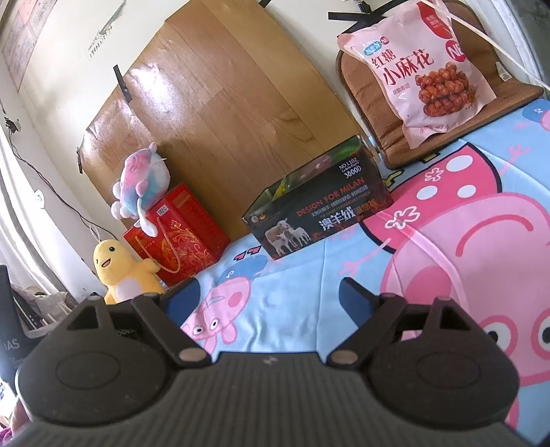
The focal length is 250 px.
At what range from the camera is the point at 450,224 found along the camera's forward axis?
19.8 cm

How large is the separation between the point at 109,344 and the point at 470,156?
374mm

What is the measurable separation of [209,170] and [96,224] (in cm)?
55.4

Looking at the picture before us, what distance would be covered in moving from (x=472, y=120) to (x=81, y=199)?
1133mm

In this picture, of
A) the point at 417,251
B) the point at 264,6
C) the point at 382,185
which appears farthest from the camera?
the point at 264,6

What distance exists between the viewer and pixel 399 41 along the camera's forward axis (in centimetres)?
29.2

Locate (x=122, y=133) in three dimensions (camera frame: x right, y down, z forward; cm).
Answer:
(-39.5, -23.9, 59.5)

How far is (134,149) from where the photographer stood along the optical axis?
2.006 feet

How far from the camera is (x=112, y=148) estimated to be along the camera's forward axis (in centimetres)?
62.5

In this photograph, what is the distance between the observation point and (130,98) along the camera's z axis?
540 mm

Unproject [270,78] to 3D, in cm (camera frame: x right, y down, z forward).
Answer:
(0.5, -27.9, 44.8)

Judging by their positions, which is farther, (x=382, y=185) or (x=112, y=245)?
(x=112, y=245)

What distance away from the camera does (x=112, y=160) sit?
2.115 ft

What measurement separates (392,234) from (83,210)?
972 millimetres

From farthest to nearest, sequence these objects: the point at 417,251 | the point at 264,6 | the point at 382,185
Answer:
the point at 264,6 → the point at 382,185 → the point at 417,251

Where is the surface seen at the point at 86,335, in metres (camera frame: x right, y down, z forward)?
(-0.051, 0.032, 0.054)

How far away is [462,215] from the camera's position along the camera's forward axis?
7.55 inches

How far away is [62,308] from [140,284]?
0.45 meters

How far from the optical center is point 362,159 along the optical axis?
0.28 m

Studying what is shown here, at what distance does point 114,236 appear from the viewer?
817 millimetres

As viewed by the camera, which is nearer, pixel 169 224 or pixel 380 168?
pixel 380 168

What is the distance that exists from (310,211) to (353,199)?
58mm

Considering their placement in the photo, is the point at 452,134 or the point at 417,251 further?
the point at 452,134
